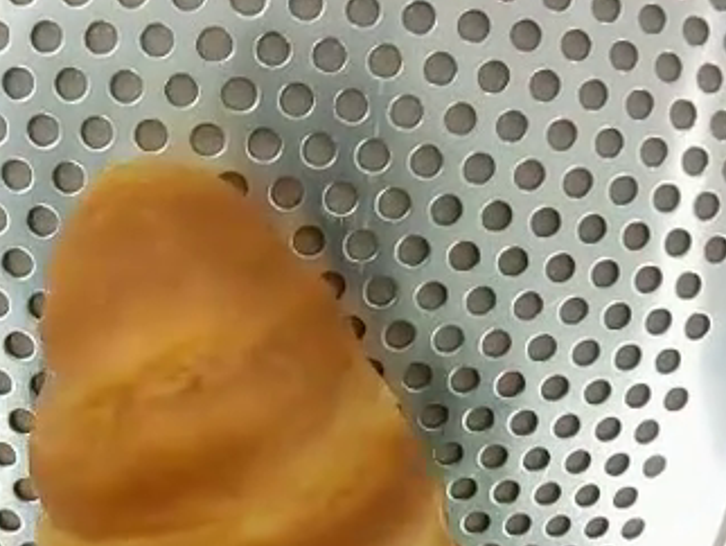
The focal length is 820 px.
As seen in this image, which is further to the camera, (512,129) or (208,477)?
(512,129)

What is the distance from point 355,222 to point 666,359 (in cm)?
6.1

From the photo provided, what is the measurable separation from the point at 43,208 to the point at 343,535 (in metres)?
0.067

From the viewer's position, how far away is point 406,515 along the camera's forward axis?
0.099 metres

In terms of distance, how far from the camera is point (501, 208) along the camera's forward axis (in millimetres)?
127

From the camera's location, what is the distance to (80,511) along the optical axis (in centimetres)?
8.9

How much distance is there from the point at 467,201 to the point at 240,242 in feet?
0.143

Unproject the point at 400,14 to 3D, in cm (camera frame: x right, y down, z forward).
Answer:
(0.6, -3.8, 11.5)

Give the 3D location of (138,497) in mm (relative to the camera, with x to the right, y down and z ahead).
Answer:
(-25, 25, 87)

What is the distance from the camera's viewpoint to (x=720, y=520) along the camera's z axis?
150 mm

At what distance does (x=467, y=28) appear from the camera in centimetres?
11.8

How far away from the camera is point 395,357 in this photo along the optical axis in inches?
5.16

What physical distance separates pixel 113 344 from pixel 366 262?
0.047m

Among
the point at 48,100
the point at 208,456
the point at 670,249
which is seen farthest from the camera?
the point at 670,249

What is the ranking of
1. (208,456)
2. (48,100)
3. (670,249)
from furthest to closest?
(670,249), (48,100), (208,456)

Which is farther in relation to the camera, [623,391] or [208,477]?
[623,391]

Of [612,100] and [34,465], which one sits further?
[612,100]

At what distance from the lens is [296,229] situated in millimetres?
123

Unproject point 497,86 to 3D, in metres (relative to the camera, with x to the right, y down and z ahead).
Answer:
(0.021, -0.028, 0.122)

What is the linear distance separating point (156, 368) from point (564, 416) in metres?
0.079

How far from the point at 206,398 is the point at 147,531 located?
0.017m

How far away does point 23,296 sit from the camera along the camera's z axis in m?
0.121

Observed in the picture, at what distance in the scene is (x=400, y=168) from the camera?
122 mm
